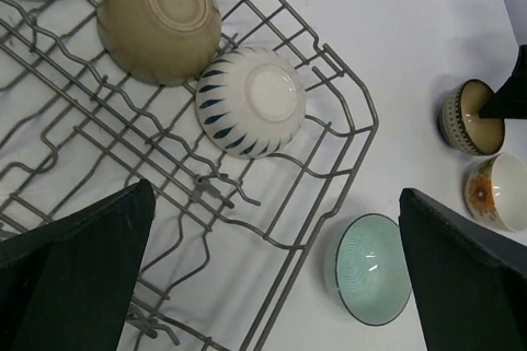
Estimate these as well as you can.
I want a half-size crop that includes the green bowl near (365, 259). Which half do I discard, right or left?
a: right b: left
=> b
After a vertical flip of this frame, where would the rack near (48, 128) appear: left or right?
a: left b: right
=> a
